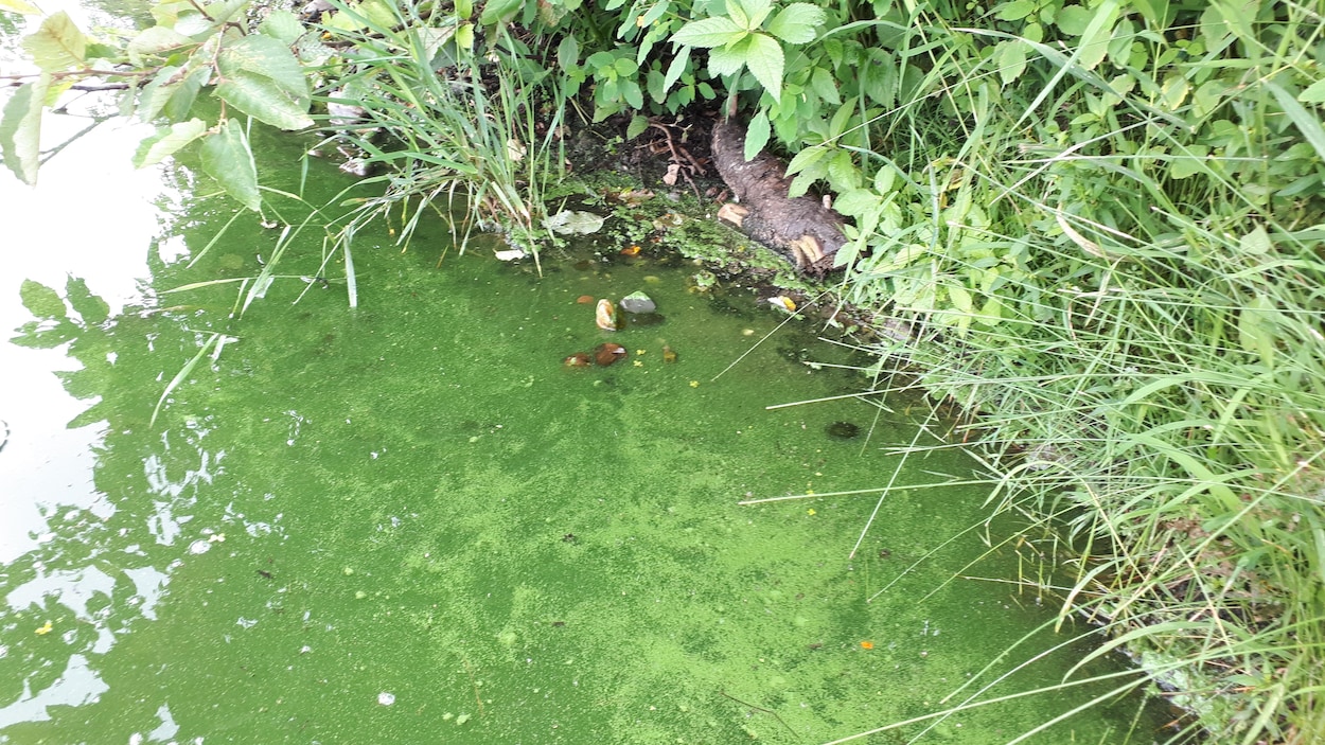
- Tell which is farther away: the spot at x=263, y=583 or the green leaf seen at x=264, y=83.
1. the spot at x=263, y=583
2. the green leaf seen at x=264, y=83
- 1.
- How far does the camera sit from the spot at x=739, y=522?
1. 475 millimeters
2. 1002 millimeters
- 2.
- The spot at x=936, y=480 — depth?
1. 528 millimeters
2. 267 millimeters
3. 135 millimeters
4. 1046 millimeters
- 4.
